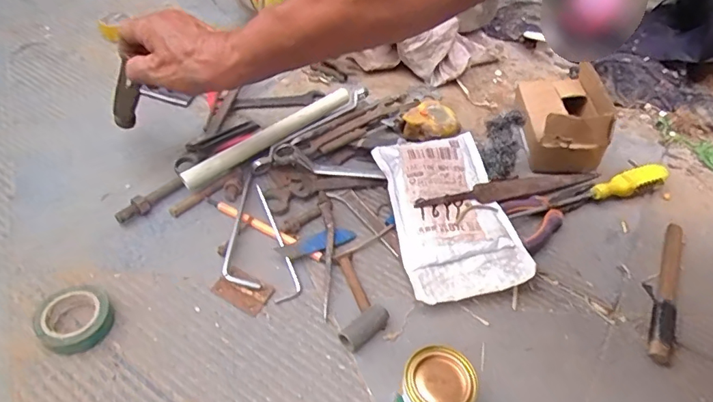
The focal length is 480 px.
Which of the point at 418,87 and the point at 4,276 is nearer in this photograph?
the point at 4,276

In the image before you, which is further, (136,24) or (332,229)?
(332,229)

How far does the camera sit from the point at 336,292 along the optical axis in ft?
1.497

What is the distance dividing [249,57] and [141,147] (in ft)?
0.745

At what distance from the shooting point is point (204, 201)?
51.0 cm

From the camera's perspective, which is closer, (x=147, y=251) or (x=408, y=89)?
(x=147, y=251)

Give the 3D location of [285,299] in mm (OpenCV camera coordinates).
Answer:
(-66, 92, 446)

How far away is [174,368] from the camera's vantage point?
1.297 feet

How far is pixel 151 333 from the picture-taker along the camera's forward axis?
41.2cm

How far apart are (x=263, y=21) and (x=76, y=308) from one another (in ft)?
0.952

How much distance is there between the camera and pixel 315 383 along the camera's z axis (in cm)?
39.9

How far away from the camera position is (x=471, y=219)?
497 mm

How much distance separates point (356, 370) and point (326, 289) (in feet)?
0.268

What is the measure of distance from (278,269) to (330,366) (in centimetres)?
10.6

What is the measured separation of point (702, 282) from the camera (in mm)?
501

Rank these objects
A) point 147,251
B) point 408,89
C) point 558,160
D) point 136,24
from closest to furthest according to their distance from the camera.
point 136,24 → point 147,251 → point 558,160 → point 408,89

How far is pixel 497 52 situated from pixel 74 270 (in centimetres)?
65.9

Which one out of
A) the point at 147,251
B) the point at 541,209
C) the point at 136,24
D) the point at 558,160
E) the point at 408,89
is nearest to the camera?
the point at 136,24

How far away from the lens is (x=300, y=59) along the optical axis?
407 mm

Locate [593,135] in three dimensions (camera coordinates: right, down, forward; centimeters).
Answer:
(26.9, -7.5, 54.3)

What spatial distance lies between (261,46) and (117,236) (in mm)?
238

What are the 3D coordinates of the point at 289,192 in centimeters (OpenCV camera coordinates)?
(-7.3, -0.9, 52.4)

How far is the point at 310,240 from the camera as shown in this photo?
482 mm
